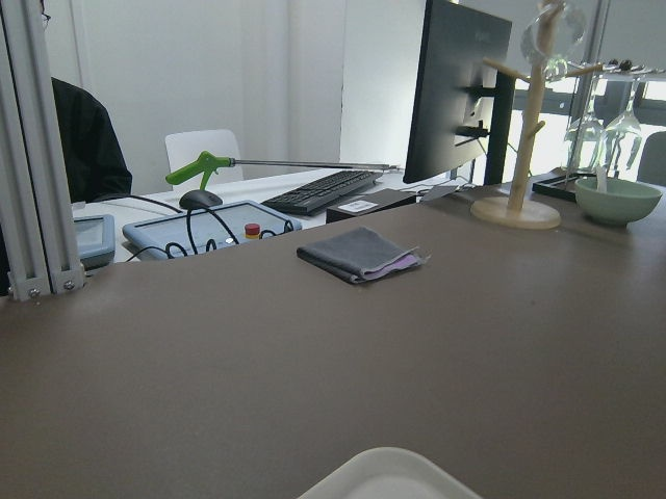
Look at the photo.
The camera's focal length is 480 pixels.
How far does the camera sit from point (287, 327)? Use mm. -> The camera is 475 millimetres from point (287, 327).
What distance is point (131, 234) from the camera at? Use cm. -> It's 92.8 centimetres away.
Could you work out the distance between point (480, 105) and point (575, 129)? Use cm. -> I'd say 20.8 centimetres.
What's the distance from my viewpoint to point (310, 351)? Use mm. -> Looks like 438 millimetres.
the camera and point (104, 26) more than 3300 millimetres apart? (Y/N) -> N
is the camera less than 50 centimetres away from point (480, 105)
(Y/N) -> N
